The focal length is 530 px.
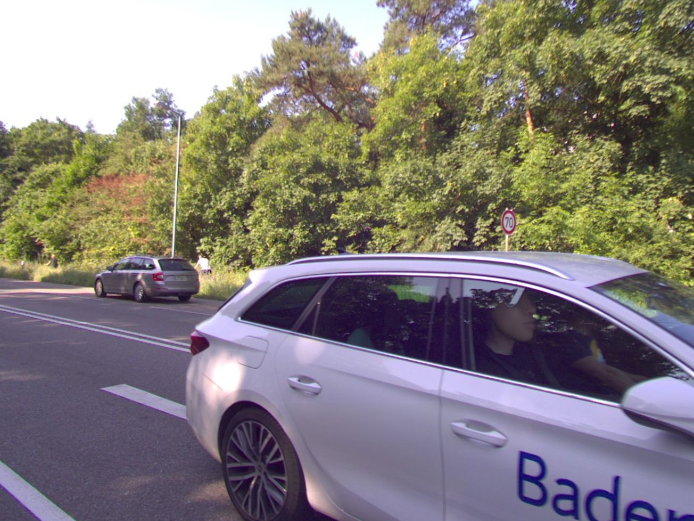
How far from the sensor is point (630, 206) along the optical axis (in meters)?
15.9

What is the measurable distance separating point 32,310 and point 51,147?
58007mm

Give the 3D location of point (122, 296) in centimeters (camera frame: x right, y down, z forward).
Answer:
(-721, 112, 1717)

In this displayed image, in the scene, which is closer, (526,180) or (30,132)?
(526,180)

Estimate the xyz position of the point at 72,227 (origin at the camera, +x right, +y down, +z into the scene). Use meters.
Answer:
(-20.55, -2.41, 39.80)

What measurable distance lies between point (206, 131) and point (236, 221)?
16.3 feet

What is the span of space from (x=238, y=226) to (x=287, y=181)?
452cm

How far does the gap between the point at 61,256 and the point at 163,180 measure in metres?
13.4

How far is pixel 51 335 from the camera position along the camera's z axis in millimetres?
9146

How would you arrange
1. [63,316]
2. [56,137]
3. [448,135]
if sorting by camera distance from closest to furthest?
[63,316] < [448,135] < [56,137]

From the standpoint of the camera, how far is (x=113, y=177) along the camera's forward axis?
114ft

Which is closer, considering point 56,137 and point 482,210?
point 482,210

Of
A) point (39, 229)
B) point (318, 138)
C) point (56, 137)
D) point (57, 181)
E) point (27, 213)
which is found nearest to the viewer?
point (318, 138)

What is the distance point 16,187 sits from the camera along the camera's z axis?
52836 millimetres

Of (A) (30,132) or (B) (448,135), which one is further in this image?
(A) (30,132)

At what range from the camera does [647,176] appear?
17.2 m

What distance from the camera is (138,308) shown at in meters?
14.8

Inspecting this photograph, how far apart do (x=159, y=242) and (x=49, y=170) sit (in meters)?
25.7

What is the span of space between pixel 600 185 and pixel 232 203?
59.4 ft

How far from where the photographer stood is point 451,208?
21.1 meters

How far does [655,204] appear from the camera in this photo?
53.2ft

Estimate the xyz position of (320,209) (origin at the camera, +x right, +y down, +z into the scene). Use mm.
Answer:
(-1276, -2356, 25230)

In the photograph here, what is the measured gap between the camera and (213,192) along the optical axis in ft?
96.2
